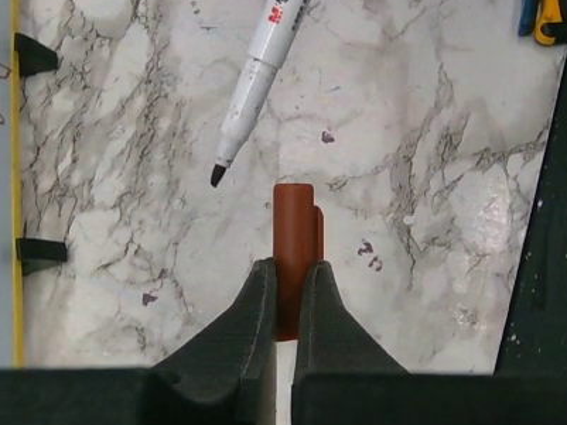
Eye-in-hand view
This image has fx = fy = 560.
Looking through the camera, pixel (487, 146) is about 36 centimetres away.
From the look of it, pixel (338, 57) is 38 centimetres from the camera.
The camera is separated from pixel (187, 74) by 39 centimetres.
